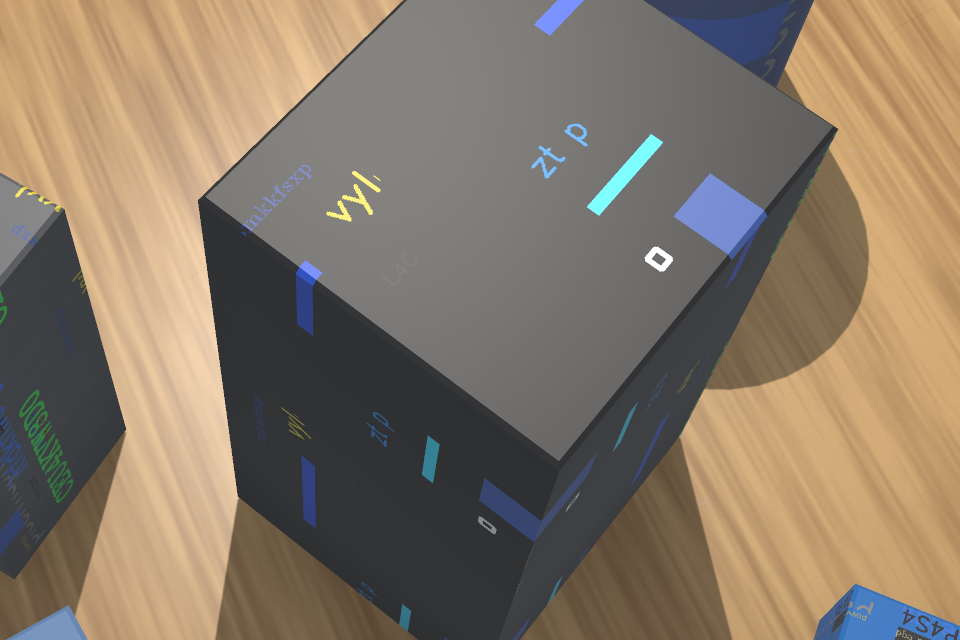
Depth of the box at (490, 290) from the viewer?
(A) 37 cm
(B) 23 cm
(B) 23 cm
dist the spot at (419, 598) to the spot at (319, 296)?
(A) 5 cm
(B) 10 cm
(B) 10 cm
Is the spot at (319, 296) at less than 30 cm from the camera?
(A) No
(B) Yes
(B) Yes
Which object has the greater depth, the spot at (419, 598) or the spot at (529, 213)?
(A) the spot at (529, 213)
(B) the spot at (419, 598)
(B) the spot at (419, 598)
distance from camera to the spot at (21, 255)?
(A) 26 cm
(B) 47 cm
(A) 26 cm
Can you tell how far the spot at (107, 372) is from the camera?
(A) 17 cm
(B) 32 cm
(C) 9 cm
(B) 32 cm
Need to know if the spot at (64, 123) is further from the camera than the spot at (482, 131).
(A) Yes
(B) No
(A) Yes
